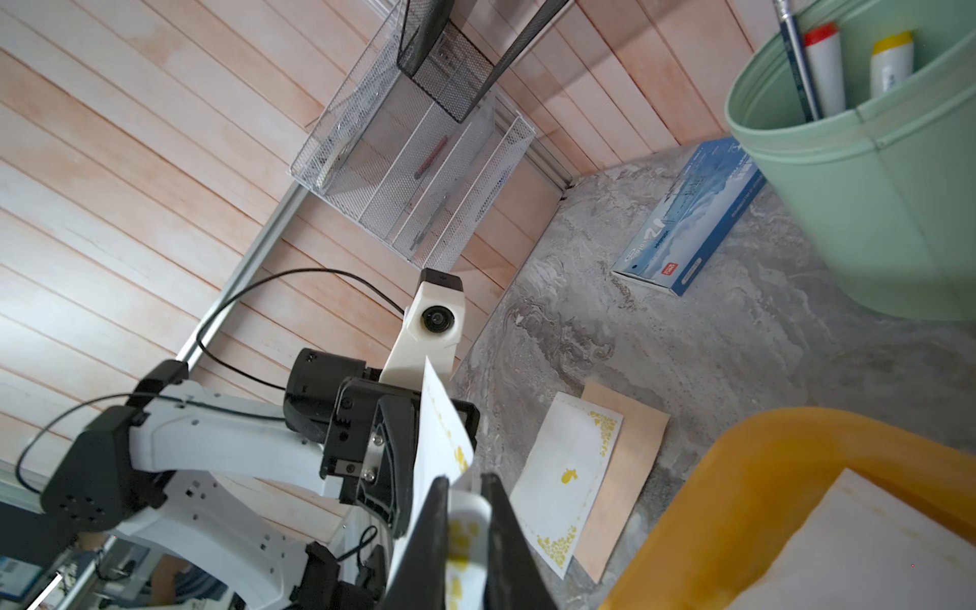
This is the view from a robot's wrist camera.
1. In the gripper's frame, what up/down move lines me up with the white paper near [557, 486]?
down: 225 millimeters
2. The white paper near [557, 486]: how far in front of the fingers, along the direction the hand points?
roughly 170 millimeters
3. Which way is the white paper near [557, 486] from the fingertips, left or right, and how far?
right: 89 millimeters
